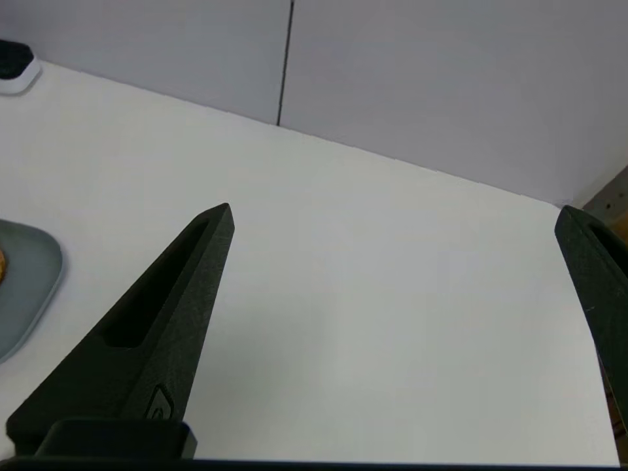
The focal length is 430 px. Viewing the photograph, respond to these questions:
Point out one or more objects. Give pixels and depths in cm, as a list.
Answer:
- dish [7,314]: 37.0 cm

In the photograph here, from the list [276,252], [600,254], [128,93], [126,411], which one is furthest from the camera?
[128,93]

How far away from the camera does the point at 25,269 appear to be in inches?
15.49

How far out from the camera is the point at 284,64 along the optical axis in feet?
1.59

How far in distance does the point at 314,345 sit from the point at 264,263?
9.9 centimetres

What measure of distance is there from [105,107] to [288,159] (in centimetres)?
22.5

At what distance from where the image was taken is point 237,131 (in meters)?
0.54

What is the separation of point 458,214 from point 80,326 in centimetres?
42.0

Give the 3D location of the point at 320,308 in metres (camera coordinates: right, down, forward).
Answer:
(0.007, 0.072, 0.418)

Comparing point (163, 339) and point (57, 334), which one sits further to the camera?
point (57, 334)

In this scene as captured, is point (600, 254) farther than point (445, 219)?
No

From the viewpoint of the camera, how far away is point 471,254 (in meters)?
0.49

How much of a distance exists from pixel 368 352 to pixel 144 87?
42.5 centimetres

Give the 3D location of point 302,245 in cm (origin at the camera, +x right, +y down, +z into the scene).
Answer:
(-1.1, 1.1, 46.0)

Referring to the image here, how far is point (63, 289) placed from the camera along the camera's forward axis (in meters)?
0.39

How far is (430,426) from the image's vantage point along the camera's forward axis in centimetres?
36.6

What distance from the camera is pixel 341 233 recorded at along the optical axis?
1.566ft

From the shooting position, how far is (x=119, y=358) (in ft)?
0.24
